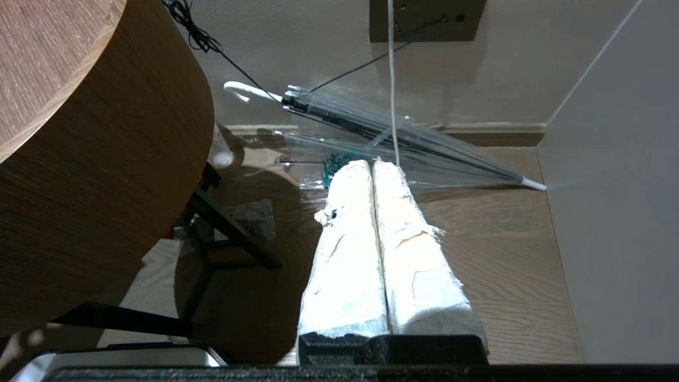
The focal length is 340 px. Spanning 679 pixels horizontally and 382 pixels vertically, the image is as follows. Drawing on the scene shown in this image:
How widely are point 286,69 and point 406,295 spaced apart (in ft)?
2.10

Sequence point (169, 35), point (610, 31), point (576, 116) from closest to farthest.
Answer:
point (169, 35)
point (610, 31)
point (576, 116)

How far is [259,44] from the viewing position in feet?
1.97

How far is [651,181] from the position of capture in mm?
462

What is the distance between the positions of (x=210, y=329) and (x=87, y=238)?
51.6 cm

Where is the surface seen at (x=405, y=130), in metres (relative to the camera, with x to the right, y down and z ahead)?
(0.136, -0.129, 0.710)

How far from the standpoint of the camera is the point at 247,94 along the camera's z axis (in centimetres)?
69.5

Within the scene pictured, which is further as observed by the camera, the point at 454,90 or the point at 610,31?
the point at 454,90

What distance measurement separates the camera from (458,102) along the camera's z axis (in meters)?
0.71

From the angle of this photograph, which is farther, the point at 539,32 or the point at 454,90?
the point at 454,90

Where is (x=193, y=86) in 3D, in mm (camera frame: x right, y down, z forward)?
(-147, -107, 342)

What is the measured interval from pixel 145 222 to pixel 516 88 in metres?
0.67

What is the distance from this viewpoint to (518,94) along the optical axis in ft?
2.22

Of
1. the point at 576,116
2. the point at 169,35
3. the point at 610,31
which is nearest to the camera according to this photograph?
the point at 169,35

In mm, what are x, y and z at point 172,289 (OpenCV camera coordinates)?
(-361, 208, 735)

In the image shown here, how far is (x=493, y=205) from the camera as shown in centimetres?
75.5

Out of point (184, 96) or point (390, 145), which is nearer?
point (184, 96)

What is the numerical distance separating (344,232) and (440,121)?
740 millimetres

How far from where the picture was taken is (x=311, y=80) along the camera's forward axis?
67.2cm

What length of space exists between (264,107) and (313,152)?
14.6 cm

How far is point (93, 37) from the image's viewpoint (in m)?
0.23

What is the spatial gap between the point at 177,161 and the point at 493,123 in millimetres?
682

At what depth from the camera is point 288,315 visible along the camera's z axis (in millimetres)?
703
